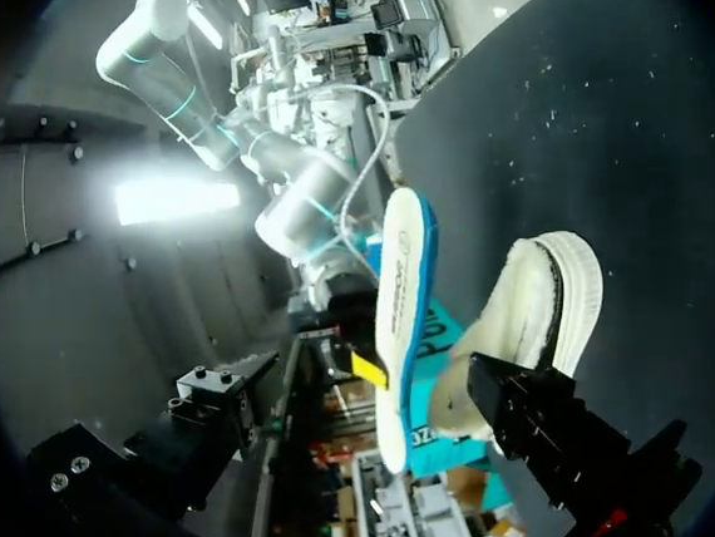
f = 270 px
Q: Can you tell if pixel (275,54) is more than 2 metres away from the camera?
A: No
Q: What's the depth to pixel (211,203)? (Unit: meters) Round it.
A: 2.8
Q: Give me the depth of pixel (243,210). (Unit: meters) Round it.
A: 4.8
